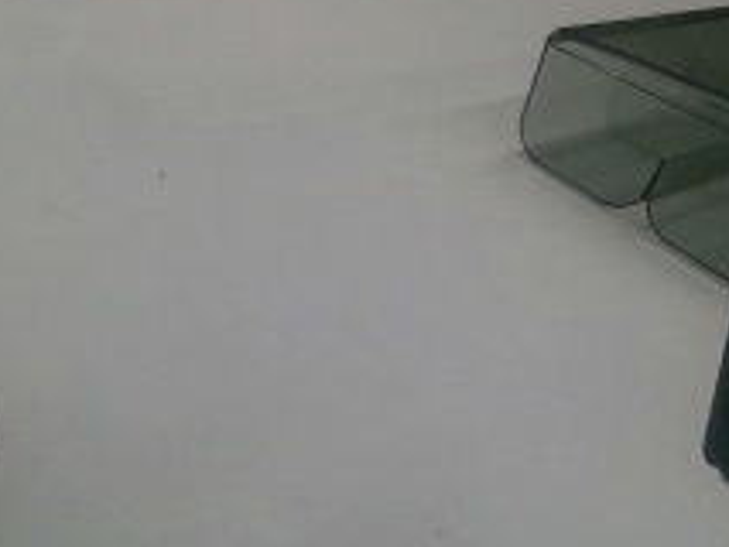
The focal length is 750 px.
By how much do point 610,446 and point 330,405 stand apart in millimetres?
70

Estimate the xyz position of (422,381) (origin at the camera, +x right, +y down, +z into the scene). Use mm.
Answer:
(14, 28, 194)

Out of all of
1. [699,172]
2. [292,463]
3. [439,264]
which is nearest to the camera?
[292,463]

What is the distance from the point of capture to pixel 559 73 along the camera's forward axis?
29.3 cm

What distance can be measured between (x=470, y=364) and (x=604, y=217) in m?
0.112

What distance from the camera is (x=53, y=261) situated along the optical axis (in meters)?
0.200

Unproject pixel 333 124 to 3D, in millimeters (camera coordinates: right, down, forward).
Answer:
(-13, -61, 308)

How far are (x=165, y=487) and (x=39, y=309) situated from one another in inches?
2.57

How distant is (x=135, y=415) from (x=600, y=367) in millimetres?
128

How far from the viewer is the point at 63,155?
9.71 inches

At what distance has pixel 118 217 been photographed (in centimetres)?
22.4

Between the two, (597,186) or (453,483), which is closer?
(453,483)

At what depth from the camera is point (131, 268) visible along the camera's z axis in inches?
8.06

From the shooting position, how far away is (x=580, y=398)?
0.666 feet

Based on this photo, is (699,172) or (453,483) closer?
(453,483)

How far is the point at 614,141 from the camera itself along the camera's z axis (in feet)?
0.938

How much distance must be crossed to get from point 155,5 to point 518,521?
32.8 centimetres

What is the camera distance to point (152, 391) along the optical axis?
0.170 m

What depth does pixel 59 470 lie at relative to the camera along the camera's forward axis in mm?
147

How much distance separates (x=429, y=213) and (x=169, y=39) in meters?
0.170

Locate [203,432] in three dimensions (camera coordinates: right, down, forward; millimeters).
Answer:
(-36, 36, 164)

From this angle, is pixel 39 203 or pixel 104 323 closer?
pixel 104 323

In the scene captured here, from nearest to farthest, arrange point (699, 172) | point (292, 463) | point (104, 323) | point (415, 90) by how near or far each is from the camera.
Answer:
point (292, 463) < point (104, 323) < point (699, 172) < point (415, 90)
